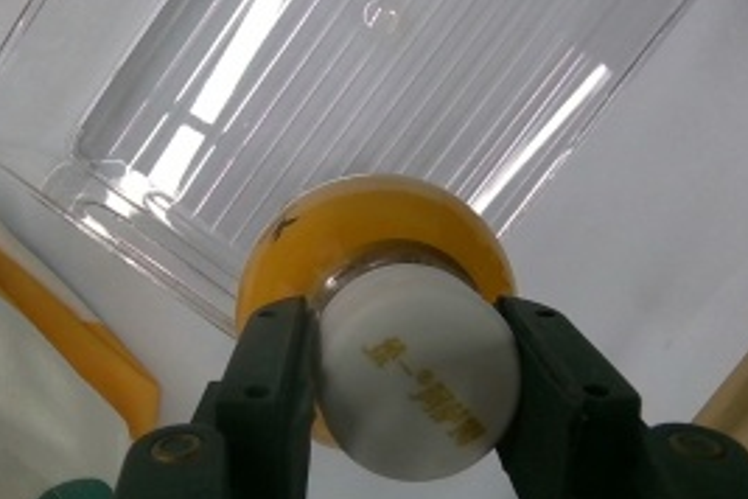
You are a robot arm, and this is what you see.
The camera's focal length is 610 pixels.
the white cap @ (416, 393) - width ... 2.9 cm
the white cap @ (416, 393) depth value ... 9.0 cm
